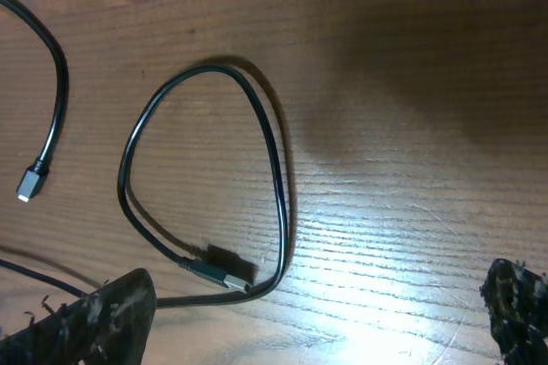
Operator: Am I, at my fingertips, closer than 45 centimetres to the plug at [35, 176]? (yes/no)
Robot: Yes
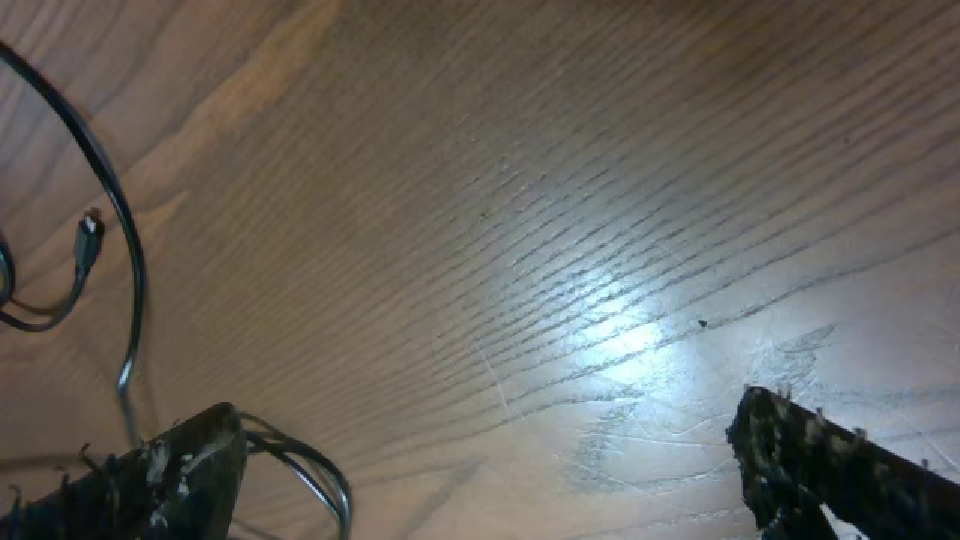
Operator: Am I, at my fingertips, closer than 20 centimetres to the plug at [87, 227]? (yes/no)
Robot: No
